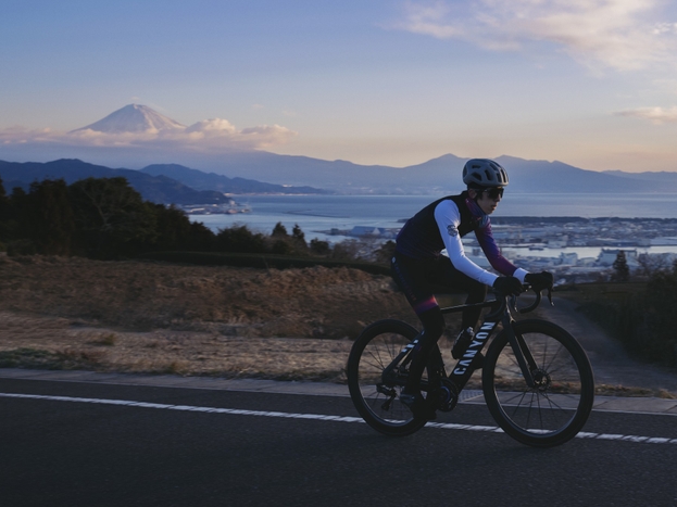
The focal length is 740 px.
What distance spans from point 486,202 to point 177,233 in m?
47.0

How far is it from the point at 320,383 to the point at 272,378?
2.21 feet

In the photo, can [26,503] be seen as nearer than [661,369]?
Yes

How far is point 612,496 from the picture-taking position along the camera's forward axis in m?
3.78

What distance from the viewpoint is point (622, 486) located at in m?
3.92

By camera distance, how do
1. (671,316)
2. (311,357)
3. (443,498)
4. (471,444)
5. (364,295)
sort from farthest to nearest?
(364,295) > (671,316) > (311,357) > (471,444) > (443,498)

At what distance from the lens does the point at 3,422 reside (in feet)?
19.9

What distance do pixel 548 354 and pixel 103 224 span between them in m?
49.9

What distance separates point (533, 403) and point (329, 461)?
139 centimetres

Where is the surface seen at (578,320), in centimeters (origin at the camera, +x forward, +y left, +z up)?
(2904, -948, -266)

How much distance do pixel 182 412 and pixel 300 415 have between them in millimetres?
1056

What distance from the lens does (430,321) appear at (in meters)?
5.09

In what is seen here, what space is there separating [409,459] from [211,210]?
7212cm

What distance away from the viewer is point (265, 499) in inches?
158

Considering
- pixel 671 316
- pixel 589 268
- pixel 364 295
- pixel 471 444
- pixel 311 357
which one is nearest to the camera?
pixel 471 444

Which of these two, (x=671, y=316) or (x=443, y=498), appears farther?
(x=671, y=316)

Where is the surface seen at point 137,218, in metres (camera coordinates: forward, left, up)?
(50.08, 13.51, 2.34)

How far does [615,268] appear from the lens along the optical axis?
4378cm

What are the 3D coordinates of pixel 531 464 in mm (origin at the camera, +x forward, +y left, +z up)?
(4394, -1154, -1258)

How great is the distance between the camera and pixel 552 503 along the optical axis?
3.73m

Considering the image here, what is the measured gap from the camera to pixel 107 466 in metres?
4.77

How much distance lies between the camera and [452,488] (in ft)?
13.3
